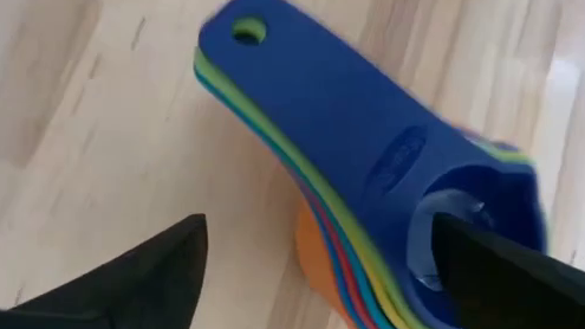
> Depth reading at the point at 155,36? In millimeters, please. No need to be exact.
157
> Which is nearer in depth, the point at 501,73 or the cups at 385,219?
cups at 385,219
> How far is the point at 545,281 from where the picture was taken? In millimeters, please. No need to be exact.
68
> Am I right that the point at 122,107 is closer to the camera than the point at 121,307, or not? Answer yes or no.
No.
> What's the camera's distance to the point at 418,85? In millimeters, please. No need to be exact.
195
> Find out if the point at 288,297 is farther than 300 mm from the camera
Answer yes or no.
No.
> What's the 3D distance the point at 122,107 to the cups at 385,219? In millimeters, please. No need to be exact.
111
